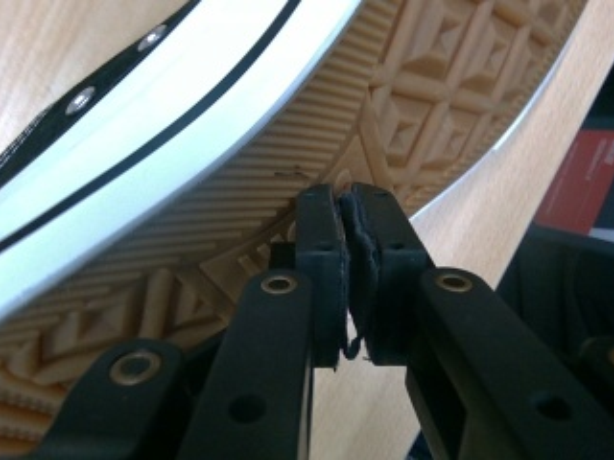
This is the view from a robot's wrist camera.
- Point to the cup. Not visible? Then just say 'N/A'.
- N/A
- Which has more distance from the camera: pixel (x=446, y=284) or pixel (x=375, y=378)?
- Pixel (x=375, y=378).
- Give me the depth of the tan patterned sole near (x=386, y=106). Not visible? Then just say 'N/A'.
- About 4.1 inches from the camera.
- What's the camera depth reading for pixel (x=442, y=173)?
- It's 5.5 inches away.
